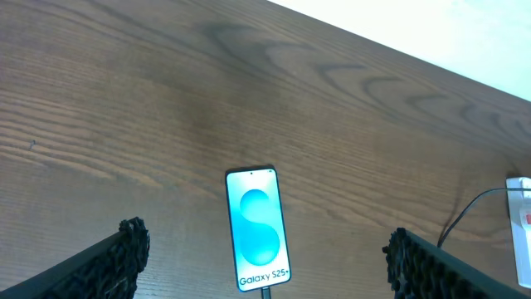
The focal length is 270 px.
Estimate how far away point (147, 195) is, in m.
0.34
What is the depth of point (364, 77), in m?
0.50
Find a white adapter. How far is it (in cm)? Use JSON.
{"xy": [518, 198], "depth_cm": 52.7}
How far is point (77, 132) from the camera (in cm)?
33.7
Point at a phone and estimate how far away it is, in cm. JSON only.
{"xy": [262, 267], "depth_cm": 35.9}
